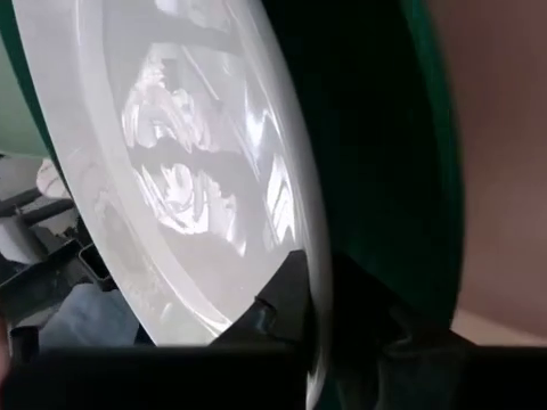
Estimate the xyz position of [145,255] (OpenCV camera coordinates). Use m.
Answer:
(-0.072, 0.029, 0.210)

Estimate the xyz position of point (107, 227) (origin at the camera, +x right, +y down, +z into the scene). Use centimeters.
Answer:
(-9.6, 1.3, 21.6)

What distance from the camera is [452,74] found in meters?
0.12

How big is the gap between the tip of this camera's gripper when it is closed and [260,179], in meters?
0.04

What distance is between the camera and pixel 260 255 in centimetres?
14.7

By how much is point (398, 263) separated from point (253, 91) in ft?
0.25

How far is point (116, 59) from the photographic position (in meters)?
0.18

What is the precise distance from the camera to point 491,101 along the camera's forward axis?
12.2cm

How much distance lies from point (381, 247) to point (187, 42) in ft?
0.34

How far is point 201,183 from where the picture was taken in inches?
6.42

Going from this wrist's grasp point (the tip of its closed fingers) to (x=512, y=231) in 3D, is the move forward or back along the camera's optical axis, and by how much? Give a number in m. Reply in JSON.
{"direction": "forward", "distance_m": 0.032}

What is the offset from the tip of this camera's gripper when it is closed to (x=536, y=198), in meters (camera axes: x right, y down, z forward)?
(0.081, -0.022, 0.021)

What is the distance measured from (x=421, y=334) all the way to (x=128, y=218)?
188 mm

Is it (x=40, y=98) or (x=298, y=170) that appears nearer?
(x=298, y=170)

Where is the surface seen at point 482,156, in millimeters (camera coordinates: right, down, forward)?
(77, -18, 133)

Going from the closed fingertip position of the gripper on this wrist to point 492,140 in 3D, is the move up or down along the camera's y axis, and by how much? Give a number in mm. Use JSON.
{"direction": "up", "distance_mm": 42}

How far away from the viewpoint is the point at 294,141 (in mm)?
75

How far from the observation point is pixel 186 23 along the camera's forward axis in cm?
13.5

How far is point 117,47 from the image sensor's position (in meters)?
0.17

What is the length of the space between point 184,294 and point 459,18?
0.17 meters

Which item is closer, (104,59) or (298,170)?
(298,170)

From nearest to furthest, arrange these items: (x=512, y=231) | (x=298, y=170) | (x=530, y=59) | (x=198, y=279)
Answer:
(x=298, y=170) < (x=530, y=59) < (x=512, y=231) < (x=198, y=279)

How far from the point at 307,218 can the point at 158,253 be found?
14.5cm

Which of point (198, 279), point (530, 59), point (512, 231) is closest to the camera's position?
point (530, 59)

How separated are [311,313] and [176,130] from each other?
115 mm

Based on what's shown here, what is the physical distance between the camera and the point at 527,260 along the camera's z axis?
143mm

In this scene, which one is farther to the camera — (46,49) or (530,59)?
(46,49)
